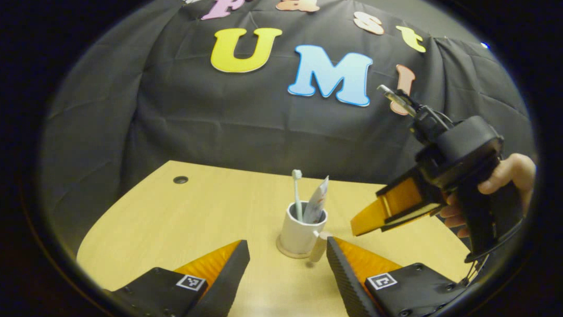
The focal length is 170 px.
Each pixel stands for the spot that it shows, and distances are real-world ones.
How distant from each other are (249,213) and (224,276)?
0.377m

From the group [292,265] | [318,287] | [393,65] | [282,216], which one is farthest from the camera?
[393,65]

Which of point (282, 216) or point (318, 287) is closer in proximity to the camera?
point (318, 287)

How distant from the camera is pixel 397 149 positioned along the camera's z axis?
2.560 feet

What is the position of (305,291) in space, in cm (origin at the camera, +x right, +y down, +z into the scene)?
(4.2, 28.2, 21.4)

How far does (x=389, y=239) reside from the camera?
370 millimetres

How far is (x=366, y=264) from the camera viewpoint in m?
0.083

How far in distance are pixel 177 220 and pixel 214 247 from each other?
14.1cm

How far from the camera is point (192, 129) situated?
0.749 meters

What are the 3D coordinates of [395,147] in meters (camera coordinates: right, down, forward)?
(0.633, -0.084, 0.777)

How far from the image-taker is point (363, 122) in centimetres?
75.0

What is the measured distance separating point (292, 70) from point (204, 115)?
0.484m

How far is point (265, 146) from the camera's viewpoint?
783 millimetres

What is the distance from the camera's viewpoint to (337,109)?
0.735 m

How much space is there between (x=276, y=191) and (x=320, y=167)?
1.045 feet

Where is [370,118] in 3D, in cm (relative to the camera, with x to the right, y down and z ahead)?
(44.7, -24.0, 74.3)

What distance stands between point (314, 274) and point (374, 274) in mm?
269

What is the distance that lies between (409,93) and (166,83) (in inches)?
53.39

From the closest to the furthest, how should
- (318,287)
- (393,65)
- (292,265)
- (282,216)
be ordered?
(318,287)
(292,265)
(282,216)
(393,65)

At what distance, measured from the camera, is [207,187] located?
1.765 ft

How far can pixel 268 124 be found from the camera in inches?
29.75

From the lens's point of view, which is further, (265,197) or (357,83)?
(357,83)

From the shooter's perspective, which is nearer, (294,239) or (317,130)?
(294,239)
